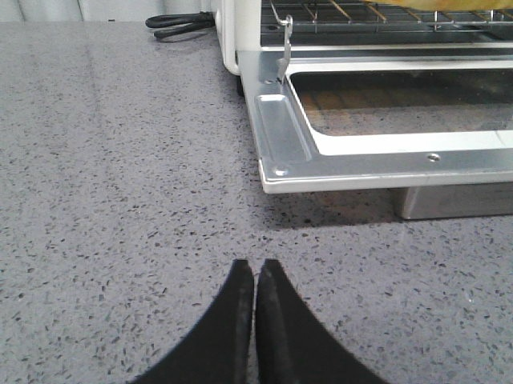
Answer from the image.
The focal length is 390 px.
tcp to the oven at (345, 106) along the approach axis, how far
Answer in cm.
About 21.8 cm.

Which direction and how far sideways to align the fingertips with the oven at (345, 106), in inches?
Looks like 2.9 in right.

